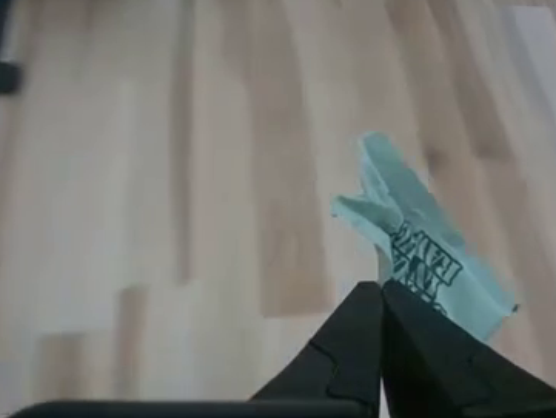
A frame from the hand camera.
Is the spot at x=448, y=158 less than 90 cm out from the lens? Yes
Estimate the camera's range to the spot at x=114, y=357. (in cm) 30.5 cm
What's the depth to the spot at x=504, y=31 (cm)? 46.4 cm
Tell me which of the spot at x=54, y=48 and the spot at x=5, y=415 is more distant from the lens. The spot at x=54, y=48
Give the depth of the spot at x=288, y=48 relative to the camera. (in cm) 43.2 cm
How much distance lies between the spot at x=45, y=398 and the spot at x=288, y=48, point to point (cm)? 31.3 cm
